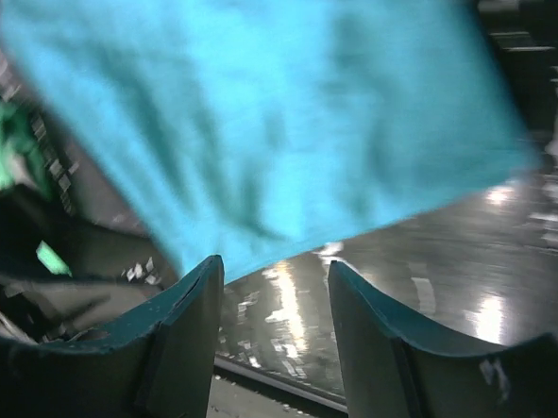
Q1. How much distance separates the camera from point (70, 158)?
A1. 12.5 inches

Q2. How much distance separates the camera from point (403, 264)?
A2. 7.9 inches

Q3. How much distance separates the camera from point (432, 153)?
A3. 6.5 inches

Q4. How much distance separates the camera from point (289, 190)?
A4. 8.2 inches

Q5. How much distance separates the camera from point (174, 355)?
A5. 3.3 inches

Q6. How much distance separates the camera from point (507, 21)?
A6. 5.1 inches

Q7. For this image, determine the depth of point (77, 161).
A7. 12.4 inches

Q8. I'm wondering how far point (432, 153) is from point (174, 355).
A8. 5.3 inches

